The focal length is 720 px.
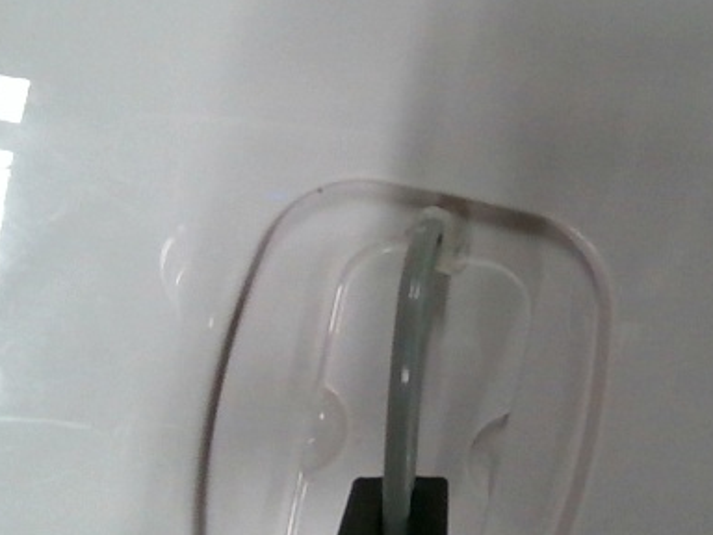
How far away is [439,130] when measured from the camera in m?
0.18

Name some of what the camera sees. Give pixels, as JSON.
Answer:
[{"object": "clear handle", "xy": [414, 337]}]

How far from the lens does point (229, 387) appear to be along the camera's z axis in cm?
18.6

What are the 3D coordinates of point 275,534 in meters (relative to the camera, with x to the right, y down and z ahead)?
(-0.020, 0.068, 0.189)

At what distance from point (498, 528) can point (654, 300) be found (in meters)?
0.07

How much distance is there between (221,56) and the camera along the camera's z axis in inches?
6.77

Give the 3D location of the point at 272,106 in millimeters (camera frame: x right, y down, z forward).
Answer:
(-20, -38, 175)

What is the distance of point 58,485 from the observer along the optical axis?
0.18m

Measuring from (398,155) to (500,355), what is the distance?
0.06 meters

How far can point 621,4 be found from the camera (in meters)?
0.17

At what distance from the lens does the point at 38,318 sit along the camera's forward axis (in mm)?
178

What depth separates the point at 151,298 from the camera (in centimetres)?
18.1

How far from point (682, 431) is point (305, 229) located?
0.12 meters

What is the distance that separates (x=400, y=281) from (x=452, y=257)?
0.049 feet

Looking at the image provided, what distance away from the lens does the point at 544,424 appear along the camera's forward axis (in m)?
0.19
